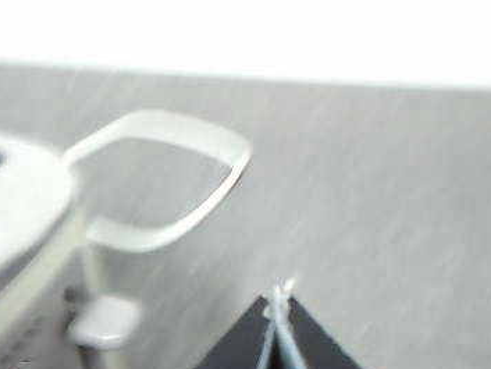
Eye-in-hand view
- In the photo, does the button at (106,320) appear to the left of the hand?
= Yes
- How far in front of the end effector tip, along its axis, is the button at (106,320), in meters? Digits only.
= 0.139
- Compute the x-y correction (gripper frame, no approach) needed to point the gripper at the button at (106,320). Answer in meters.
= left by 0.085, down by 0.095
